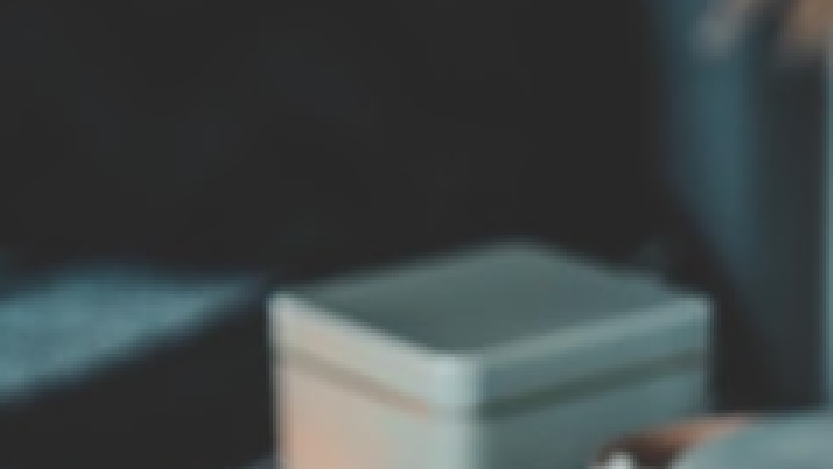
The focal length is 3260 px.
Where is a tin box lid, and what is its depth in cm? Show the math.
Pixel: (491, 327)
Edge pixels: (271, 327), (708, 320)
Apparent size = √((708 − 271)² + (327 − 320)²) = 437 px
Physical size ≈ 12.8 cm
Distance from the camera = focal length × physical size ÷ apparent size = 3260 × 12.8 ÷ 437 = 95.5 cm
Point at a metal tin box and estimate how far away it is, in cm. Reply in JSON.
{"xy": [460, 439], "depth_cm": 92.8}
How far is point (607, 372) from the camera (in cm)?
94.7
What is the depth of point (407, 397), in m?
0.935
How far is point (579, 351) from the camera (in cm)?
93.8
